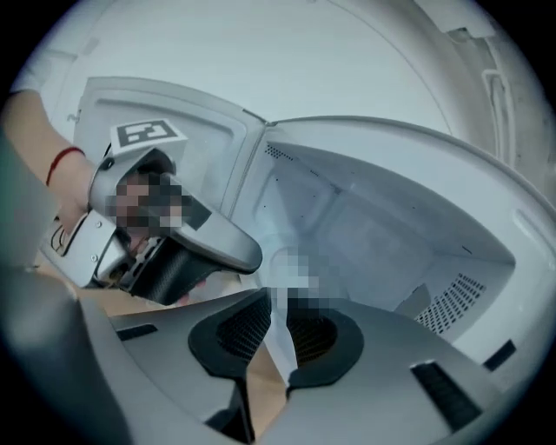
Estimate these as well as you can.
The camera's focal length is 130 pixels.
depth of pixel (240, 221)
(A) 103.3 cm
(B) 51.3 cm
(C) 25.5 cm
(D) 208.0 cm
(C) 25.5 cm
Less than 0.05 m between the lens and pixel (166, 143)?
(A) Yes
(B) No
(B) No
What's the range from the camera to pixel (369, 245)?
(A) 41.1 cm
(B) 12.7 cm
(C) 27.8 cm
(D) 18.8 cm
(C) 27.8 cm
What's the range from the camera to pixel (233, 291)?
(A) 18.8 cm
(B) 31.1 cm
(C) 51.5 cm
(A) 18.8 cm
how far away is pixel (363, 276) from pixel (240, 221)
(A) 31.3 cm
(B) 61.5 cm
(A) 31.3 cm
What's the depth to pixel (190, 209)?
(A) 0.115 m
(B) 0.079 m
(B) 0.079 m
